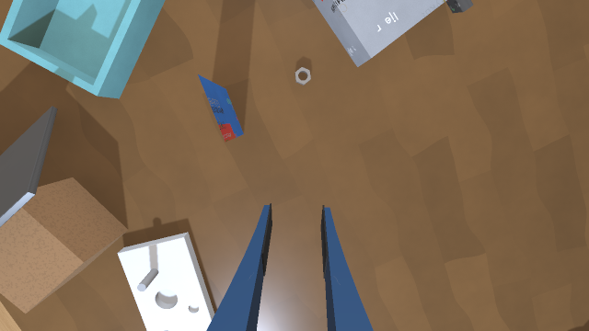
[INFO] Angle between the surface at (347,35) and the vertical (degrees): 0°
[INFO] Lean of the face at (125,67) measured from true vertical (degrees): 0°
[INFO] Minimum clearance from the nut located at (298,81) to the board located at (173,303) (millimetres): 218 mm
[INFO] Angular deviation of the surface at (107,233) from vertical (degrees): 0°
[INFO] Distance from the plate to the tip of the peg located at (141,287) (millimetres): 31 mm
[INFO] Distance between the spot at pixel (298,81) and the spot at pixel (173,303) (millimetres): 308 mm
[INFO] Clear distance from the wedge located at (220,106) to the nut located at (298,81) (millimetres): 76 mm
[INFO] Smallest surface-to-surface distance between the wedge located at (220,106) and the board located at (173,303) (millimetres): 123 mm
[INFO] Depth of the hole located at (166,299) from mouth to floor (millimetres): 9 mm
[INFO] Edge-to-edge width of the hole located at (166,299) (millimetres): 27 mm
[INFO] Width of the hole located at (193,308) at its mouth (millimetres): 13 mm
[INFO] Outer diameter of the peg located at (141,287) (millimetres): 9 mm
